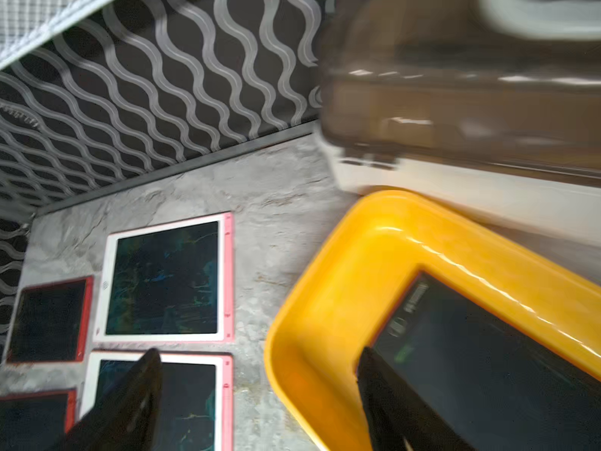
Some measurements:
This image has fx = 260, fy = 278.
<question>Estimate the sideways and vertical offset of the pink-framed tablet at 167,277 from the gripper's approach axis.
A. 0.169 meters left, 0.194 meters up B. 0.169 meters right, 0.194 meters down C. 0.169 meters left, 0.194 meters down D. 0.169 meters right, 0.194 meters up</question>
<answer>C</answer>
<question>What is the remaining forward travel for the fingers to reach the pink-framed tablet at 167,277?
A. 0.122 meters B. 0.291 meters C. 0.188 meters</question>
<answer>B</answer>
